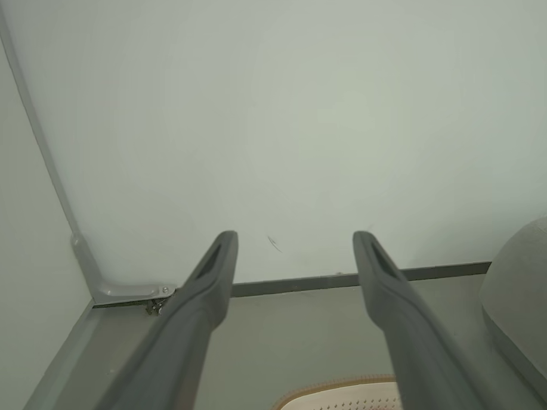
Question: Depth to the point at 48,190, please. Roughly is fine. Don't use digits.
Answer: Sixty-nine centimetres.

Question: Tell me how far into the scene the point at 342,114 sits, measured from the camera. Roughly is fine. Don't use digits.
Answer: Sixty-eight centimetres.

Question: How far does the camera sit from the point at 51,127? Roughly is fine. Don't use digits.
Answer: Sixty-nine centimetres.

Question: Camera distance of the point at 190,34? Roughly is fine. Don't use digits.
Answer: Sixty-two centimetres.

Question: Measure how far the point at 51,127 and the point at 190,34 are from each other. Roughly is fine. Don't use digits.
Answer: Thirty-eight centimetres.

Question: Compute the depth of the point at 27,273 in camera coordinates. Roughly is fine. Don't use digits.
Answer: Sixty centimetres.

